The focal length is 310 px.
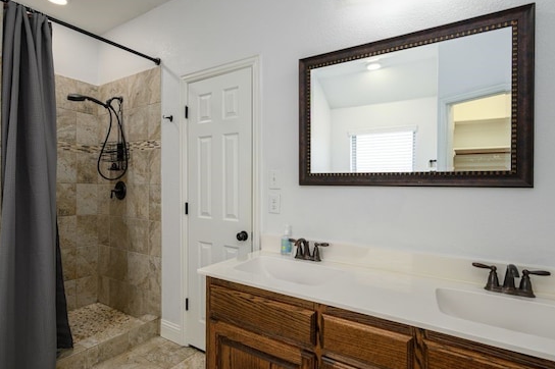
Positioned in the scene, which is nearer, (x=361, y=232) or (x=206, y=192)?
(x=361, y=232)

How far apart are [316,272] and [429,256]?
1.80 feet

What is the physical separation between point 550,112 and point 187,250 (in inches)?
88.6

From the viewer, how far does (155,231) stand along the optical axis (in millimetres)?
2529

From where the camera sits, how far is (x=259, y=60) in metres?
2.00

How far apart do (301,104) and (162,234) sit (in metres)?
1.57

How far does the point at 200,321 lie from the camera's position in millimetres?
2298

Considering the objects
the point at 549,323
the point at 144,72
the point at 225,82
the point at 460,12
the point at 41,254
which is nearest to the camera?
the point at 549,323

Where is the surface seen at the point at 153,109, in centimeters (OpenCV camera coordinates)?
(-105, -63, 253)

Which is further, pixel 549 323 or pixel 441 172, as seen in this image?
pixel 441 172

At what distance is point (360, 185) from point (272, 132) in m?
0.65

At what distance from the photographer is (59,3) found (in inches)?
96.2

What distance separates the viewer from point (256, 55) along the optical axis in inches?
79.0

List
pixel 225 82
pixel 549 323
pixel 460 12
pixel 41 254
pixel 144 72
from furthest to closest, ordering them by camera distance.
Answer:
pixel 144 72
pixel 225 82
pixel 41 254
pixel 460 12
pixel 549 323

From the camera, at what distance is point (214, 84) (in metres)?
2.22

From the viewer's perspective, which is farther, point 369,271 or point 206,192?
point 206,192

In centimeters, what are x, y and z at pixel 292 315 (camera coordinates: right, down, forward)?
(6, 55, 128)

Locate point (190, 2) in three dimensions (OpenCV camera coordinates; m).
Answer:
(-0.68, -1.40, 2.33)

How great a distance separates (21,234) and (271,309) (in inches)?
60.8

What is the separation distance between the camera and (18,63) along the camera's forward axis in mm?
1681

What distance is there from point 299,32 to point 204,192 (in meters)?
1.27

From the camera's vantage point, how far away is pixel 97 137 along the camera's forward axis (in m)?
2.97

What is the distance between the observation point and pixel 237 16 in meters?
2.09
